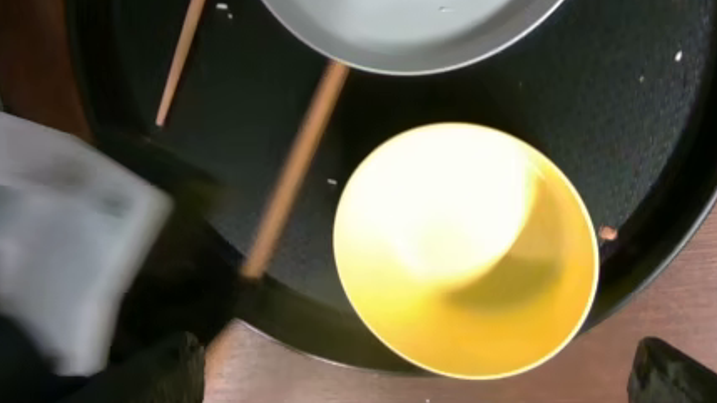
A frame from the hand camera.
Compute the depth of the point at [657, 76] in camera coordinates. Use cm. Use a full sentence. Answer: The range from the camera to the point at [657, 76] is 22.7 centimetres.
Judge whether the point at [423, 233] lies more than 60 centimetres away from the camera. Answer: no
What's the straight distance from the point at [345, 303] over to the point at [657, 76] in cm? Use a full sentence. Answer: The segment joining the point at [345, 303] and the point at [657, 76] has a length of 21.0 centimetres.
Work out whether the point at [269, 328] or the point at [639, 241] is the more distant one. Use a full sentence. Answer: Comparing the point at [269, 328] with the point at [639, 241], the object at greater depth is the point at [269, 328].
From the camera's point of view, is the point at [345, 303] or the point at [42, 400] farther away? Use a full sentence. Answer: Comparing the point at [42, 400] with the point at [345, 303], the object at greater depth is the point at [345, 303].
